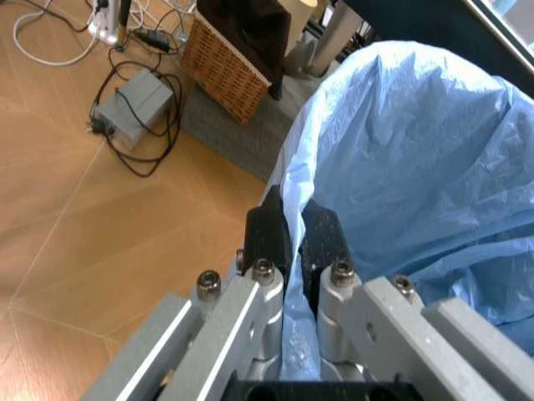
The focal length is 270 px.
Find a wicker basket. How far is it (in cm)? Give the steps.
Location: (214, 63)
Opposite edges: (203, 87), (237, 51)
Span in the image = sqrt((237 - 203)**2 + (87 - 51)**2) = 50 px
Real span ~ 17.7 cm
Depth = focal length * real span / span in the image = 270 * 17.7 / 50 = 95.6 cm
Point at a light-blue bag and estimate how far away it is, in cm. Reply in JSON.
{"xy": [412, 142], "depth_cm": 17.3}
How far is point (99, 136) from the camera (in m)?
0.856
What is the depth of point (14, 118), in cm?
75.4
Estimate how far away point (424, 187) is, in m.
0.191
